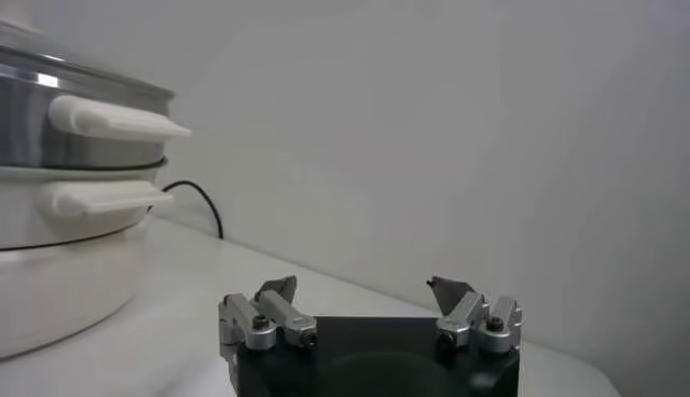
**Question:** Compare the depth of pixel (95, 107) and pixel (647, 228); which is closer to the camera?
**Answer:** The nearer one is pixel (95, 107).

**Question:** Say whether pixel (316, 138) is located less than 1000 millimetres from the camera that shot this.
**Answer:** Yes.

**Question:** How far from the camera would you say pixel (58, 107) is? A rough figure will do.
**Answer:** It's about 230 millimetres away.

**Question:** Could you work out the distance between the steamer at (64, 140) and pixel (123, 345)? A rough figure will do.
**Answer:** 176 millimetres or so.

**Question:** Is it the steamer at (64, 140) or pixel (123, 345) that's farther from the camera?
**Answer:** Probably pixel (123, 345).

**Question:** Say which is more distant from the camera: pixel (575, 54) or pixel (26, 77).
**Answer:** Probably pixel (575, 54).

